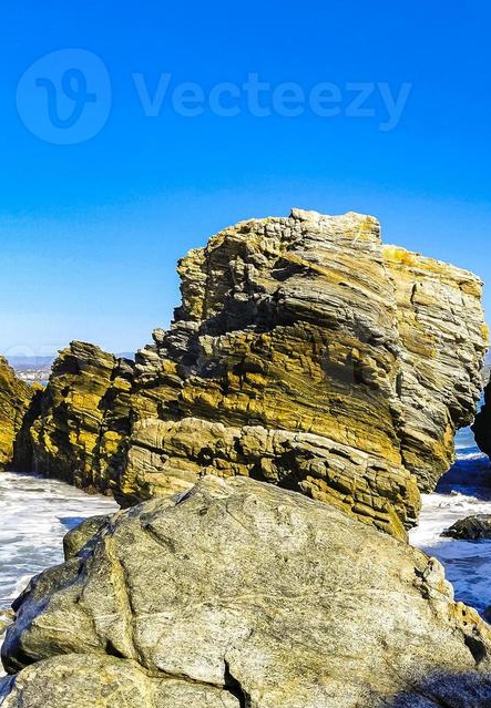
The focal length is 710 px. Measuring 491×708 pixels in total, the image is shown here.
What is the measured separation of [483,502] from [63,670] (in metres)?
23.8

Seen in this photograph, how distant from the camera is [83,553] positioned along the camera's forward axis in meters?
5.39

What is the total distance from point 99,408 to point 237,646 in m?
23.8

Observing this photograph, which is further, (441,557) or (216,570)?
(441,557)

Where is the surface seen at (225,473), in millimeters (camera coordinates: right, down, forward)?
(-510, 3130, 18566)

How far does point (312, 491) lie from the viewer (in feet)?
58.4

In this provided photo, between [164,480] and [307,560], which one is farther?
[164,480]

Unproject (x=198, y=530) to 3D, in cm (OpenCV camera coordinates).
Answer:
(-33, 125, 505)

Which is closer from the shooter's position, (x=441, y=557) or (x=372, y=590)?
(x=372, y=590)

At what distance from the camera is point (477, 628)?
4695mm

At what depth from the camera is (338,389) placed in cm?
2012

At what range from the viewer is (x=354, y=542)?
5.03 m

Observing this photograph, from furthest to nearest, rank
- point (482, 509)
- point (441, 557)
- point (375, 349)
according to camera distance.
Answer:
point (482, 509)
point (375, 349)
point (441, 557)

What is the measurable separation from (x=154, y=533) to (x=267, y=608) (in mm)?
1009

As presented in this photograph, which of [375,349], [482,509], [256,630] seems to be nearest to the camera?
[256,630]

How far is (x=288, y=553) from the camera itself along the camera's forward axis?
4.90 m

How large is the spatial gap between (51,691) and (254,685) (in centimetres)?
117

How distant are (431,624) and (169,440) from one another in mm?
15491

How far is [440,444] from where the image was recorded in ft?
78.7

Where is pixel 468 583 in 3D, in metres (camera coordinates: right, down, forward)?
(4.78, 4.93, 14.93)

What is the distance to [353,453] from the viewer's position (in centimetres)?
1856

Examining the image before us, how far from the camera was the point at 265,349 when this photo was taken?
68.2 feet

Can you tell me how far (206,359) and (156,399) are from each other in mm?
2169
